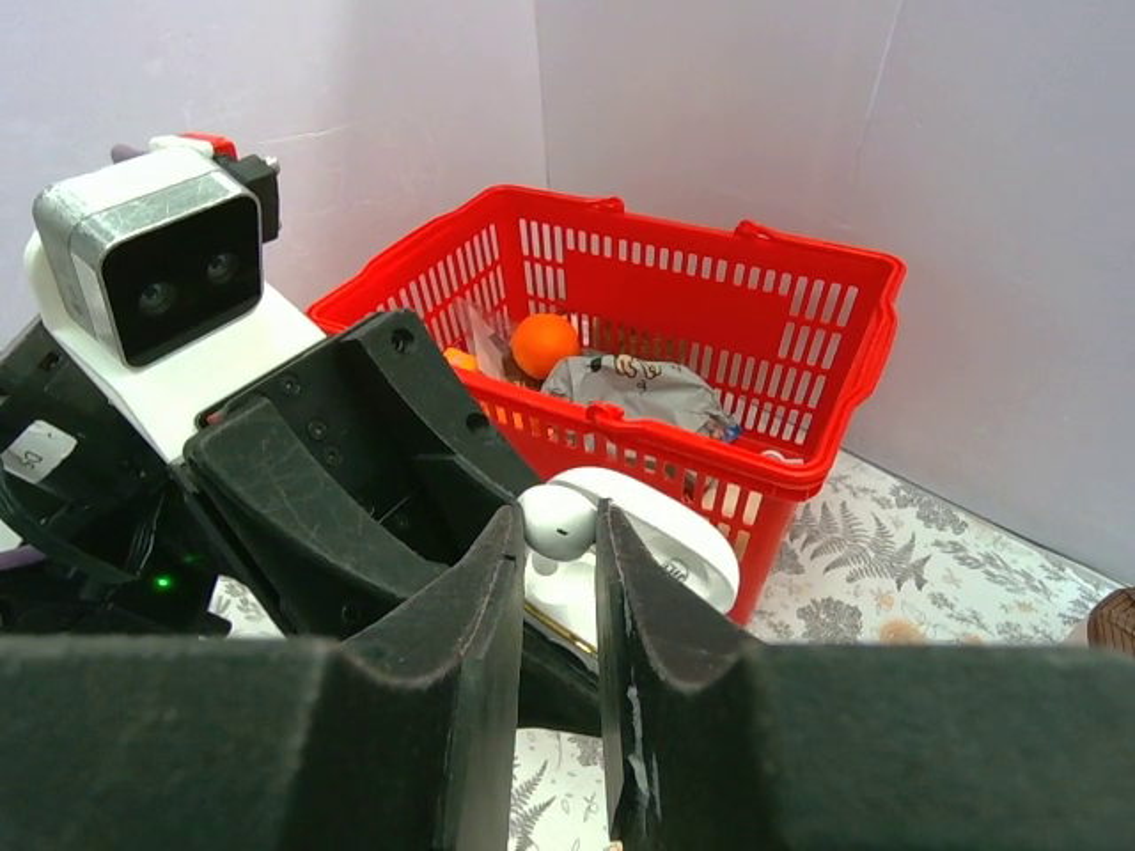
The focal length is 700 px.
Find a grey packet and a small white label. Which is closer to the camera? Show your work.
Grey packet: pixel (630, 387), depth ≈ 63.5 cm
Small white label: pixel (34, 458), depth ≈ 21.5 cm
Comparison: 21.5 < 63.5
Answer: small white label
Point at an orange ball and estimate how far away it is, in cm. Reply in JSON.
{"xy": [543, 343], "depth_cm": 77.1}
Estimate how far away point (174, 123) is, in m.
0.608
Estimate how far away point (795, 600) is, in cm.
64.0
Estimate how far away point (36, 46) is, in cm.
52.4
